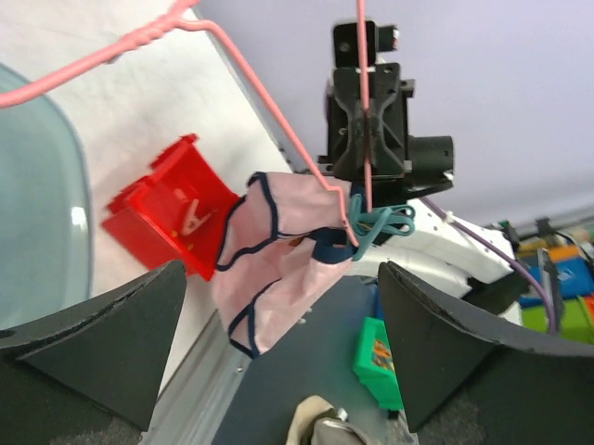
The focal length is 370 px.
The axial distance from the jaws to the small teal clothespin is 111 millimetres.
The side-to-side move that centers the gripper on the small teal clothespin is 63 millimetres right.
